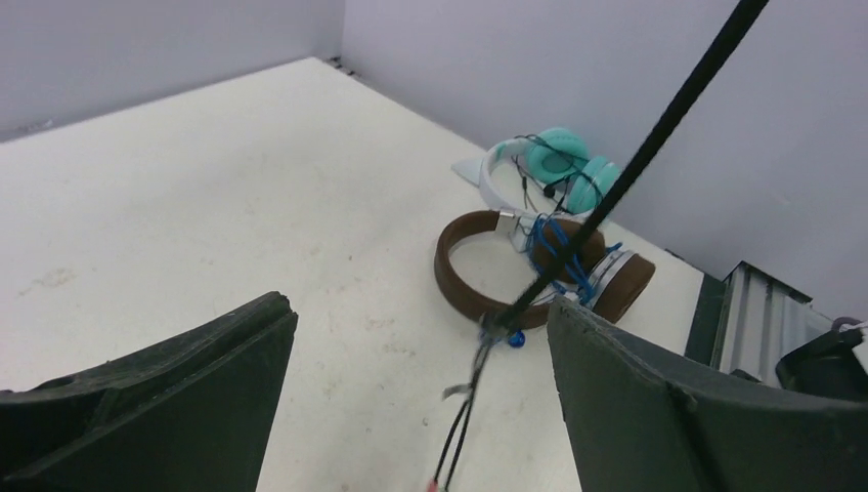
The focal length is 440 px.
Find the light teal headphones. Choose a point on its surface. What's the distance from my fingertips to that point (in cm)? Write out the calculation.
Where the fingertips would meet: at (416, 302), depth ≈ 14.9 cm
Light teal headphones: at (562, 164), depth ≈ 62.0 cm
Ahead = object depth - fingertip depth = 62.0 - 14.9 = 47.1 cm
Right of the fingertips ≈ 18.9 cm
Down from the fingertips ≈ -13.9 cm
Distance = sqrt(ahead^2 + right^2 + down^2) = sqrt(47.1^2 + 18.9^2 + (-13.9)^2) = 52.6 cm
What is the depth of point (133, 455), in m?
0.072
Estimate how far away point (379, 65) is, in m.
0.785
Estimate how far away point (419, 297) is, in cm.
44.4
